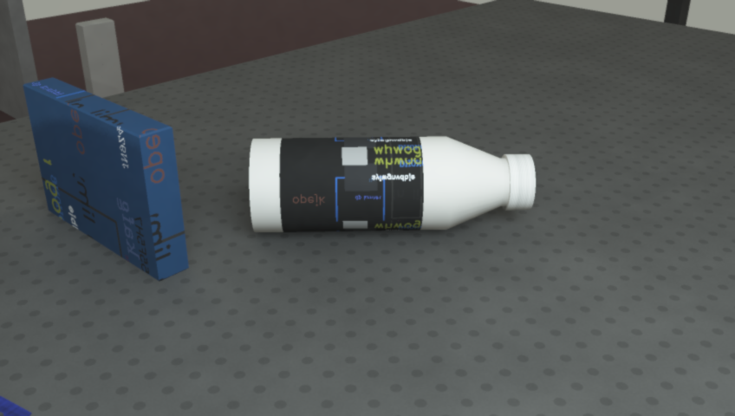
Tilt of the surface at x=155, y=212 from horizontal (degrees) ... 90 deg
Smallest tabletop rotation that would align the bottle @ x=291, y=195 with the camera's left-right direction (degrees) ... 2 deg
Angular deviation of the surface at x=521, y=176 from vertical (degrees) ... 36 deg
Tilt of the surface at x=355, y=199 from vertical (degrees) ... 7 deg
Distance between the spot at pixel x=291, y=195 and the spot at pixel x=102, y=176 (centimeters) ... 9.2 cm
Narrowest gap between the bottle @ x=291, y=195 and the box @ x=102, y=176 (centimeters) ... 3.5 cm
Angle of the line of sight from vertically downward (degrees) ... 63 deg
